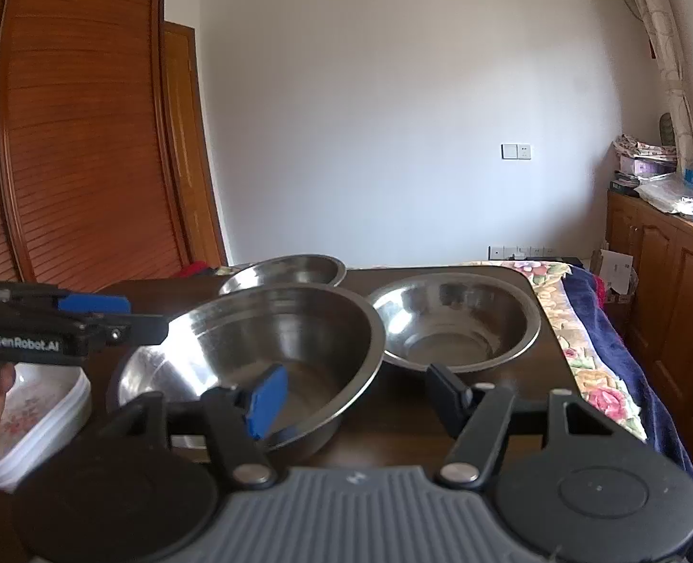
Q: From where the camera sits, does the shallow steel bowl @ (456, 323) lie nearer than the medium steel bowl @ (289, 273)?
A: yep
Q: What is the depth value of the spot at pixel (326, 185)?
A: 2.06 meters
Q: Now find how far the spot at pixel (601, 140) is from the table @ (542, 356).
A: 1.95 meters
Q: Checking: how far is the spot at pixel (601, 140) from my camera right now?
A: 1.45 meters
